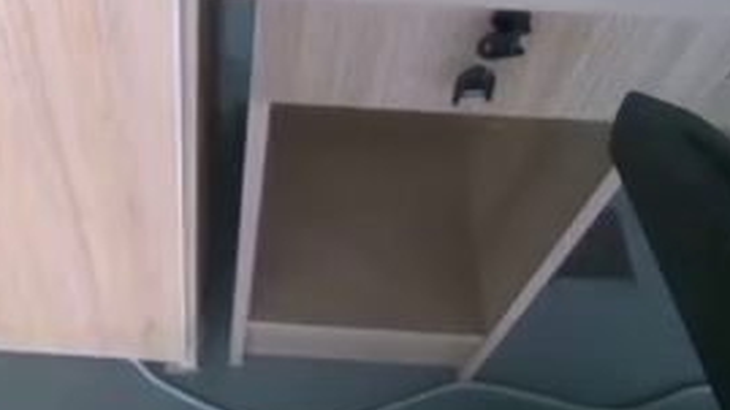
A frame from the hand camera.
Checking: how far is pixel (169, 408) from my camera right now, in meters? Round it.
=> The depth is 1.07 m.
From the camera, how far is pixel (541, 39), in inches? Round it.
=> The depth is 22 in.
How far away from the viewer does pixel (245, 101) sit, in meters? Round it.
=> 0.72 m or so.
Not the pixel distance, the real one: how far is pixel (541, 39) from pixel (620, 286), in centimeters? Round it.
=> Estimated: 76 cm.
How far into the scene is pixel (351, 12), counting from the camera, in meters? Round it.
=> Somewhere near 0.53 m.
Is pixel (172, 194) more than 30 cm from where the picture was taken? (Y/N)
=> Y
